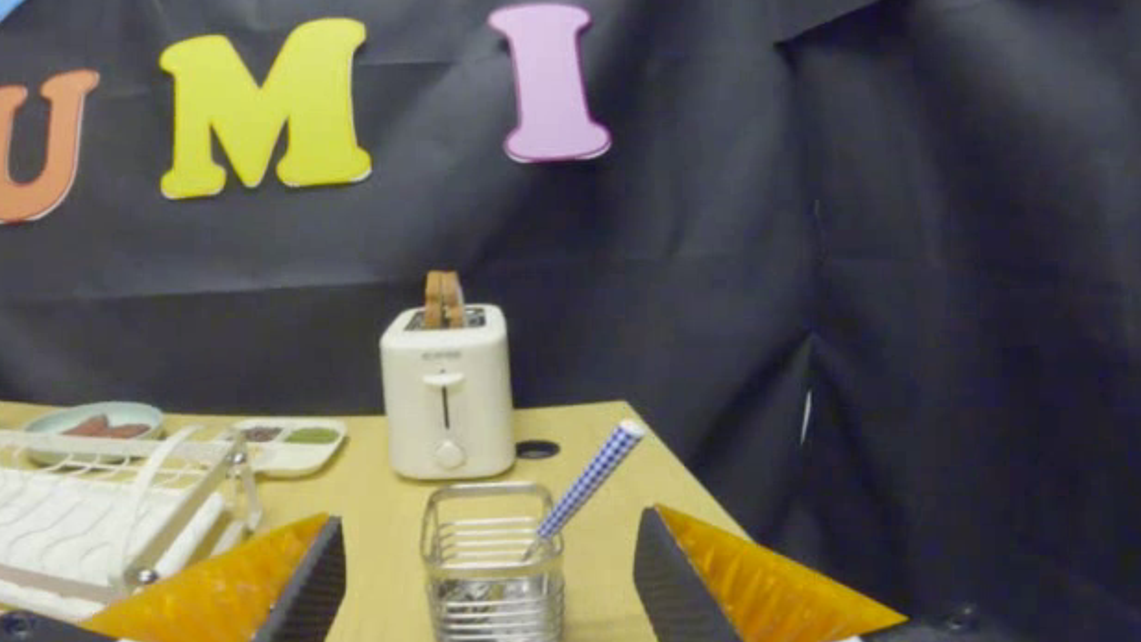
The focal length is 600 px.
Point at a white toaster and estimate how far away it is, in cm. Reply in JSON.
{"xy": [441, 363], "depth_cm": 53.4}
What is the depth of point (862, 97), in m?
0.713
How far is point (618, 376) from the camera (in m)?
0.919
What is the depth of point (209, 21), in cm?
82.2
